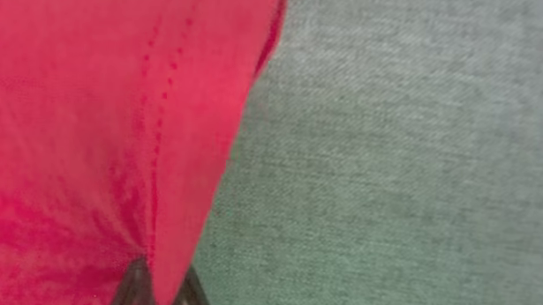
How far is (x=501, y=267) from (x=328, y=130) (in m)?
0.052

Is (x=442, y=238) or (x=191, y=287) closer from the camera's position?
(x=191, y=287)

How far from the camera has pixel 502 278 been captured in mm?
115

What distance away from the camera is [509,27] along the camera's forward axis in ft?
0.374

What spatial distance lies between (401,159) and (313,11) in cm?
3.9

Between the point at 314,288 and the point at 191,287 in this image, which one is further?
the point at 314,288

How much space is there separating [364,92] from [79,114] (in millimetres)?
64

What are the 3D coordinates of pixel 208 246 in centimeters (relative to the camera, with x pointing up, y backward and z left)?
(-2.3, -10.7, 1.5)

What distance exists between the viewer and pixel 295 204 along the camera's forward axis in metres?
0.109

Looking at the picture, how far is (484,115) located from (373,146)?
0.024 metres

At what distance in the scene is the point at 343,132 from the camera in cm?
11.0

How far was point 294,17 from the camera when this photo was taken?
0.108m

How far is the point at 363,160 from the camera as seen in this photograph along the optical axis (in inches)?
4.35

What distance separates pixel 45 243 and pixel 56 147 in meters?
0.027

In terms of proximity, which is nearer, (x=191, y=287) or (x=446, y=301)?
(x=191, y=287)

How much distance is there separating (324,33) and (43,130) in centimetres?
6.7

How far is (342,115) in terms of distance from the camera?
11.0 cm

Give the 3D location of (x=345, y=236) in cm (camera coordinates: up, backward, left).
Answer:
(-2.0, -11.1, -1.7)

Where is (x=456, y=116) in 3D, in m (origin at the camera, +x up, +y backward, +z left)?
(0.007, -0.113, -0.040)

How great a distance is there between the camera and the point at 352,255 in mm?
111

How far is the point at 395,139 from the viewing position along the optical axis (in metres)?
0.111
